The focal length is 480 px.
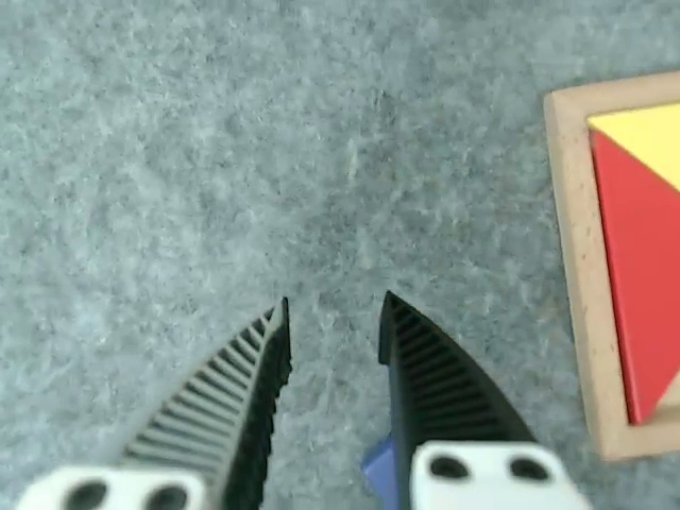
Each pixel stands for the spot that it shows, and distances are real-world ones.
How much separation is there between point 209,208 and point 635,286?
0.136 metres

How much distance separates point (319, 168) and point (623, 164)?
0.093m

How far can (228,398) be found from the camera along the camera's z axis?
0.300ft

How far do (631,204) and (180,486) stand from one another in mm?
145

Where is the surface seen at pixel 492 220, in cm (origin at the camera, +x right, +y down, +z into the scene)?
(5.3, -1.0, 15.8)

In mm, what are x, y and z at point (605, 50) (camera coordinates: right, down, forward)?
(89, -65, 156)

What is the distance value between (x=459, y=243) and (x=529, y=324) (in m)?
0.035

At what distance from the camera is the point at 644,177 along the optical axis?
0.482 ft

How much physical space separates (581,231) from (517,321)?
0.114 ft

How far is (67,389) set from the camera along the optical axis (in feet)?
0.528

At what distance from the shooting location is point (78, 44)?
0.159 metres

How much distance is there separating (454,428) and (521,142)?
0.350 feet

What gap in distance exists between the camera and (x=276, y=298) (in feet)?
0.522

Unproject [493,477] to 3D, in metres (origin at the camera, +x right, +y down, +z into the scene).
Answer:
(0.024, 0.033, 0.071)

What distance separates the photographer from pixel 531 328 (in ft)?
0.521

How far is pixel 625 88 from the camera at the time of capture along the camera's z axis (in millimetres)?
148

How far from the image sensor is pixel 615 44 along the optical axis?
0.156 meters

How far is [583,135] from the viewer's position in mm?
149
